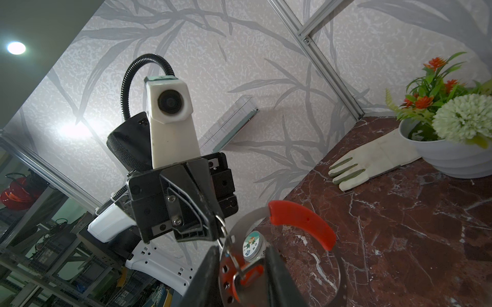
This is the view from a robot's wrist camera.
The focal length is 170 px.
How far is the flower pot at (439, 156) from where the fingertips are? Use a full sentence.
The distance separating the flower pot from the fingertips is 421mm.
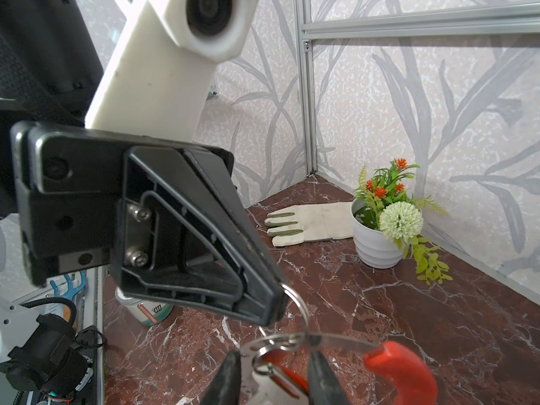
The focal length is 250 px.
How far is the potted plant from where the fingertips are? Use a full sentence.
The distance separating the potted plant from the fingertips is 380mm.
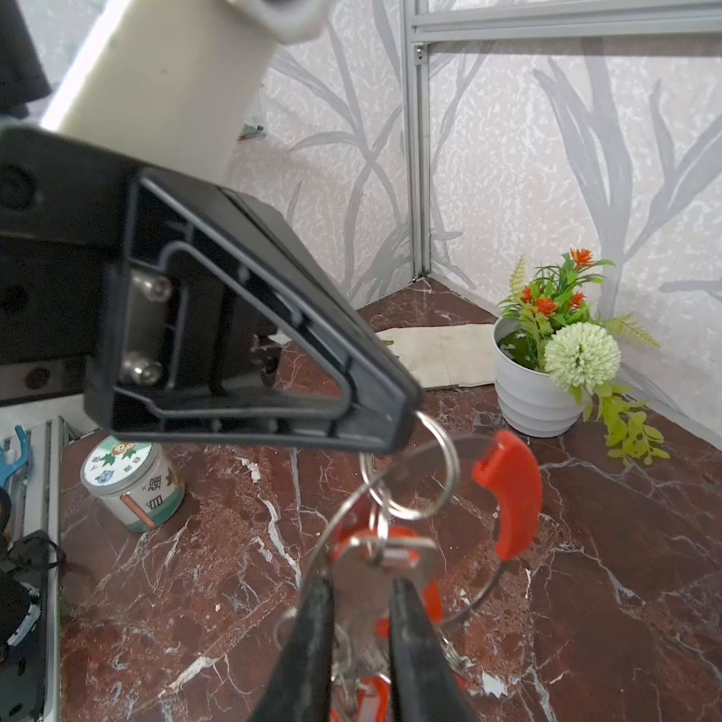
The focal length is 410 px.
How far is the white plant pot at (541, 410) from where the fingertips are? Use a full sentence.
The distance separating the white plant pot from the fingertips is 433mm.
